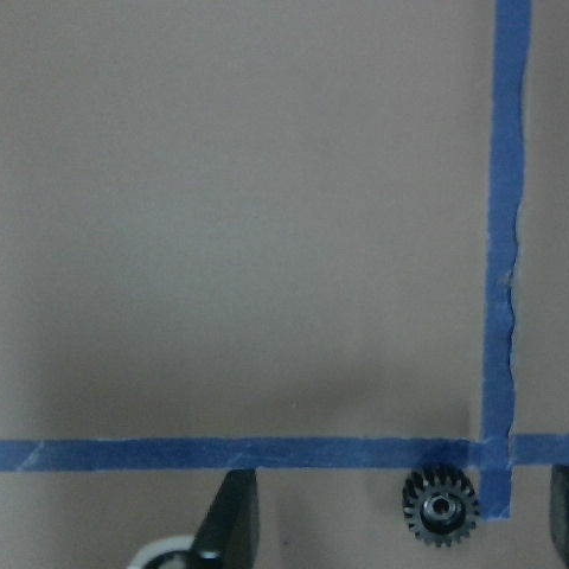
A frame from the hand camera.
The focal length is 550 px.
Along the gripper's own axes, the blue tape crossing at (497, 448) is offset from the fingertips by 2.9 cm to the right, 0.8 cm up and 0.7 cm forward.
